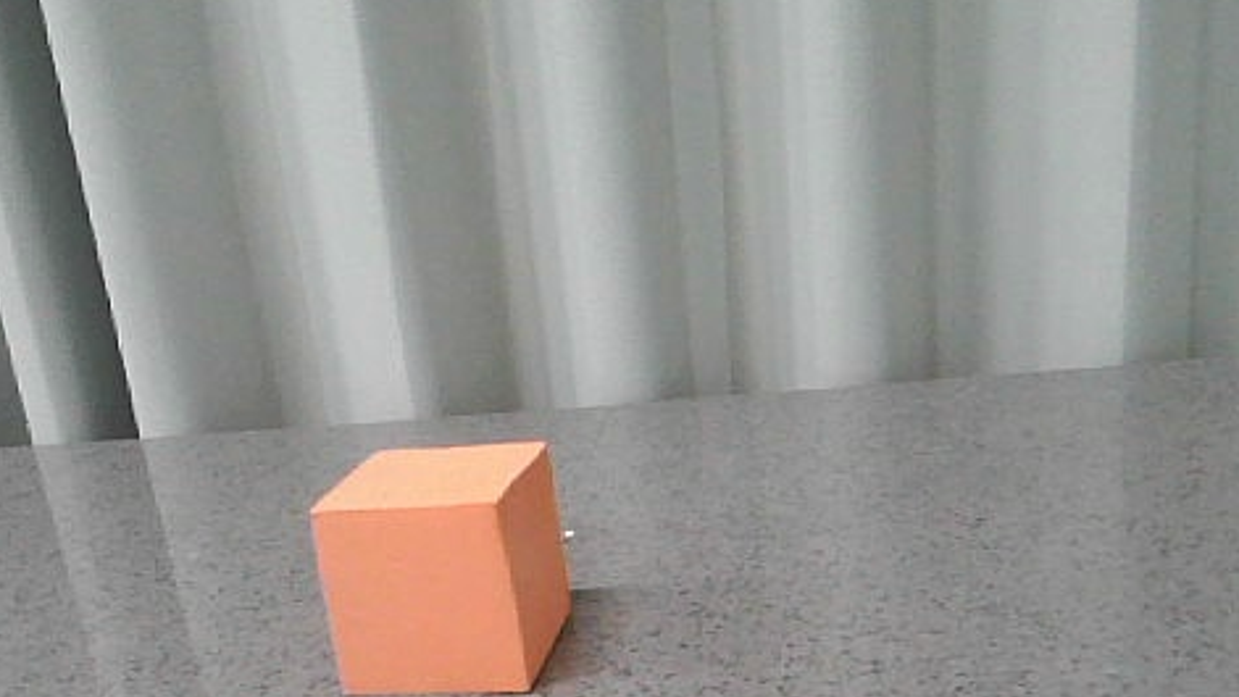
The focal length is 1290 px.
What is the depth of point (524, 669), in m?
0.392
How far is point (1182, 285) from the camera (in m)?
0.680
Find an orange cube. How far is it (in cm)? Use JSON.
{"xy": [440, 569], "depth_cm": 38.6}
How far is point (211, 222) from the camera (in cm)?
72.5
